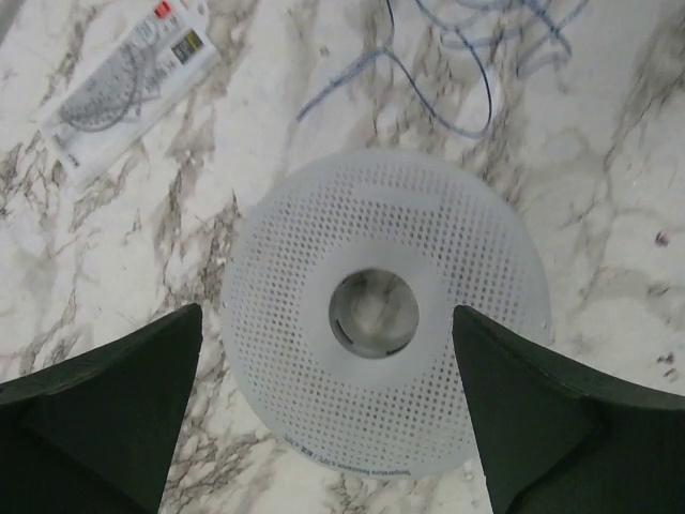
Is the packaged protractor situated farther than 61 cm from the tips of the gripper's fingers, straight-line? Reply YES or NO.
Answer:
NO.
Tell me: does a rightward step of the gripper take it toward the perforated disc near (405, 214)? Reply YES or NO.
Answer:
YES.
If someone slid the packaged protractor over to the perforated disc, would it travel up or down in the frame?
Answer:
Down.
